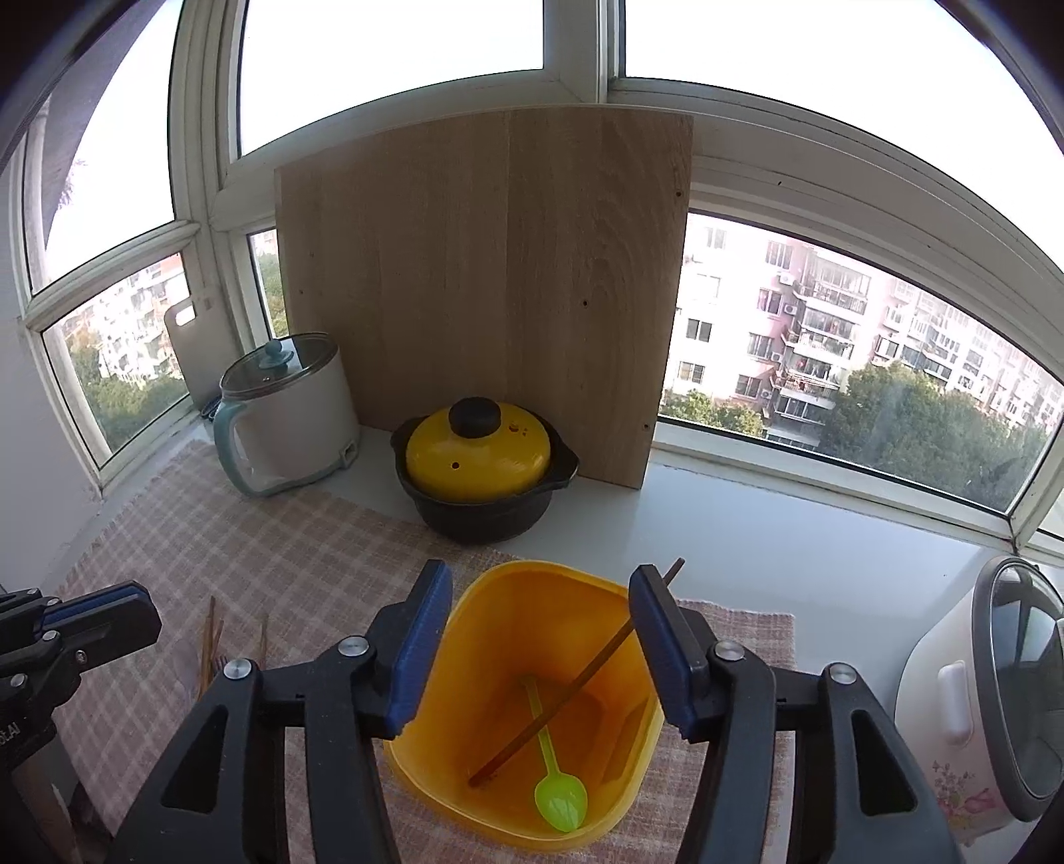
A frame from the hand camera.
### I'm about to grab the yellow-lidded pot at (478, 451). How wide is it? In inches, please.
Maybe 5.6 inches.

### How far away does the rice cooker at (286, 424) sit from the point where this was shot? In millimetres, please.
It's about 412 millimetres away.

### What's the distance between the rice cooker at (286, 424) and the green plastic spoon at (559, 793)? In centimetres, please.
It's about 44.9 centimetres.

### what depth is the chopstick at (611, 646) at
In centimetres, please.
Its depth is about 20.1 centimetres.

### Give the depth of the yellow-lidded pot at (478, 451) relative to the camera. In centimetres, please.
I'd say 37.2 centimetres.

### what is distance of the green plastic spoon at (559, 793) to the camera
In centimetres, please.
It's roughly 14.6 centimetres from the lens.

